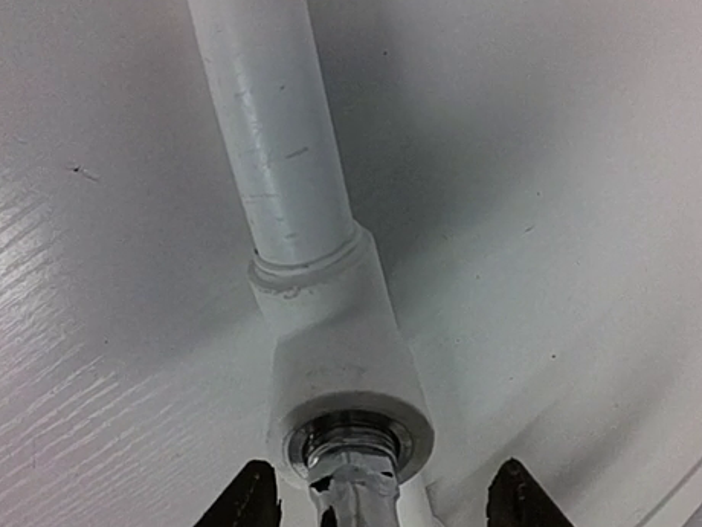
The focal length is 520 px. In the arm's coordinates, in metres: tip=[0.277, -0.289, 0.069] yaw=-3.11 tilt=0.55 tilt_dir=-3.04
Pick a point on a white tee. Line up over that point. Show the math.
White tee: pixel (350, 358)
Where the gripper would land: (369, 453)
Offset right in the picture ≈ 0.006 m, ignoring height (the point only appears left of the landing spot because of the viewpoint)
Offset up in the picture ≈ 0.010 m
Picture right, in the arm's axes = (cos(yaw), sin(yaw)) = (cos(-3.11), sin(-3.11)) = (-1.000, -0.032)
Picture up, in the arm's axes = (-sin(yaw), cos(yaw)) = (0.032, -1.000)
Move = offset right · picture right + offset up · picture up = 0.006 · (-1.000, -0.032) + 0.010 · (0.032, -1.000) = (-0.006, -0.010) m
New position = tip + move = (0.277, -0.289) + (-0.006, -0.010) = (0.271, -0.299) m
Length of the move = √((-0.006)² + (-0.010)²) = 0.012 m
Lined up before the move (within 0.02 m)? 0.012 < 0.02, so yes
